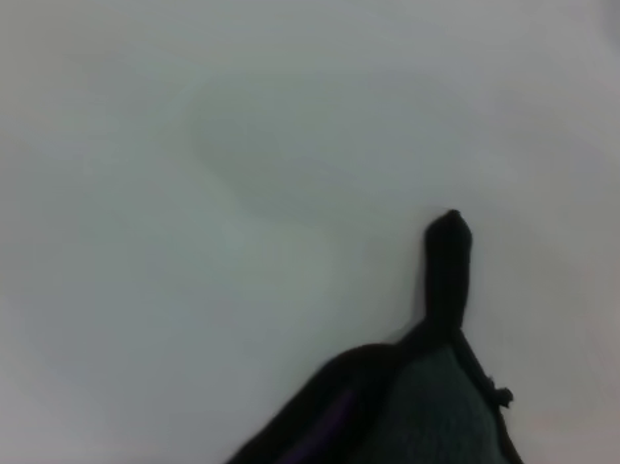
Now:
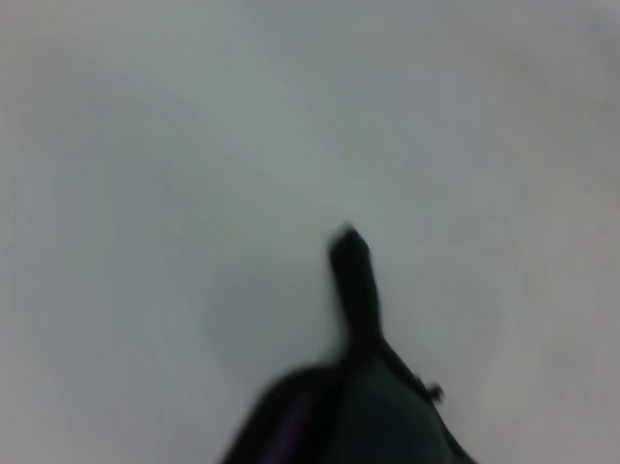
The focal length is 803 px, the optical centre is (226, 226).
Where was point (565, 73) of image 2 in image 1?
[506, 234]
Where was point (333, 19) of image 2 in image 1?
[157, 295]
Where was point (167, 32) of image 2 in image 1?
out of view
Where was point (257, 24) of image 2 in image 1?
[40, 371]
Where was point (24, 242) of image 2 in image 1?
out of view
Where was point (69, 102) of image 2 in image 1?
out of view
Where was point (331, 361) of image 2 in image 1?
moved
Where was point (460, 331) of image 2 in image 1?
out of view
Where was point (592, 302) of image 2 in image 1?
out of view
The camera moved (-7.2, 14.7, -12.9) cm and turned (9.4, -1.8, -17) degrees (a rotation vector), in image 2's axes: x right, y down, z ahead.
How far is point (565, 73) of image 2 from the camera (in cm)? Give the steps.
In image 1: (506, 234)
Lens distortion: small
Without the rotation = (506, 234) rotated by (-9.4, 1.8, 17) degrees = (506, 455)
Parallax in y = 455 − 73 = 382 px
Pixels from centre = 455 − 226 = 229 px
Depth = (focal length × move down − pixels from centre × move ahead) / parallax = (803 × 14.7 − 229 × (-12.9)) / 382 = (11804.1 − (-2954.1)) / 382 = 14758.2 / 382 = 38.6 cm
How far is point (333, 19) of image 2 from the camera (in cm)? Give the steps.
In image 1: (157, 295)
Lens distortion: small
Without the rotation = (157, 295) rotated by (-9.4, 1.8, 17) degrees = (143, 408)
Parallax in y = 408 − 19 = 389 px
Pixels from centre = 408 − 226 = 182 px
Depth = (focal length × move down − pixels from centre × move ahead) / parallax = (803 × 14.7 − 182 × (-12.9)) / 389 = (11804.1 − (-2347.8)) / 389 = 14151.9 / 389 = 36.4 cm
